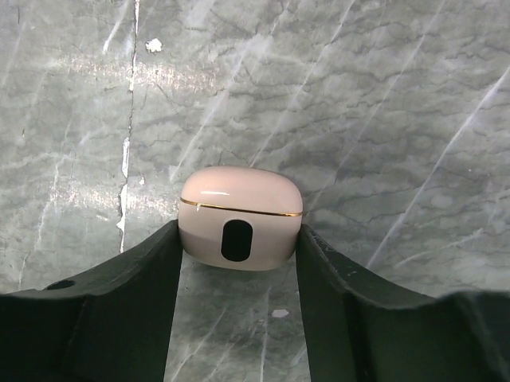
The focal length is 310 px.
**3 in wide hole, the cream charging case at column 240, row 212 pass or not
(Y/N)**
Y.

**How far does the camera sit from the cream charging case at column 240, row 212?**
Approx. 0.127 m.

